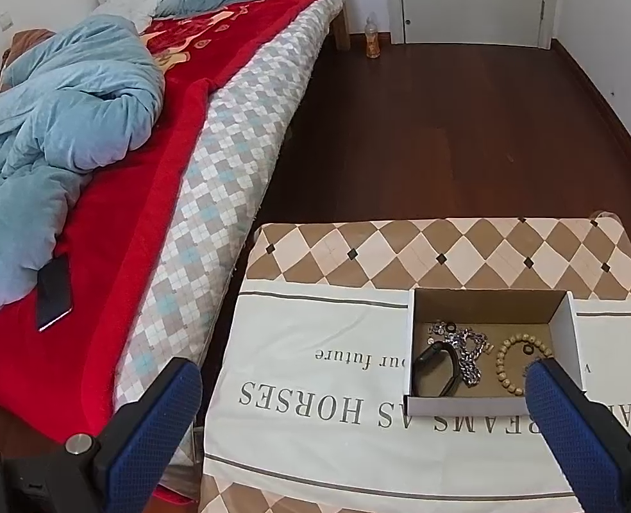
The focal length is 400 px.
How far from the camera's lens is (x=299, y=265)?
1.786 feet

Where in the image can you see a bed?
(205,169)

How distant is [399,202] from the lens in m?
1.204

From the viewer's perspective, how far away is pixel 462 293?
1.307ft

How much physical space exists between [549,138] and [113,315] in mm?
1513

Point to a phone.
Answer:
(54,285)

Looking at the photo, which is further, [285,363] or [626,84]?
[626,84]

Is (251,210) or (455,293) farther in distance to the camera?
(251,210)

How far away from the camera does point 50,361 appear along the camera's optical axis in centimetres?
45.0

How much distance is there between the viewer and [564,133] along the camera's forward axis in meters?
1.284

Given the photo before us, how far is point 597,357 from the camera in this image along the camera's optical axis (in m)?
0.370

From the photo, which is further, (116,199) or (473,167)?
(473,167)

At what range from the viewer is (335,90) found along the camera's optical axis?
1.708m

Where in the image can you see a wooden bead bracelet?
[510,361]

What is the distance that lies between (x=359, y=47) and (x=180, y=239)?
187.4cm

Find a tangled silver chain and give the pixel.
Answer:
(463, 347)

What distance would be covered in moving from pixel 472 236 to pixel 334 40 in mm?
1950

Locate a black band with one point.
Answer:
(433, 369)

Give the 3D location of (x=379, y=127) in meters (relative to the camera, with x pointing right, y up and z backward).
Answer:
(0.243, 0.502, -1.467)

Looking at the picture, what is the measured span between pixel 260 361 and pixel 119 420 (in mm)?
397

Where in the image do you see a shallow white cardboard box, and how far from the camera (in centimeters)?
[569,326], 34.7 centimeters

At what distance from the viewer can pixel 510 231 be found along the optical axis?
507mm

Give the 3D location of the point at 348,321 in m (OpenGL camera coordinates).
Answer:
(0.040, -0.080, -0.476)
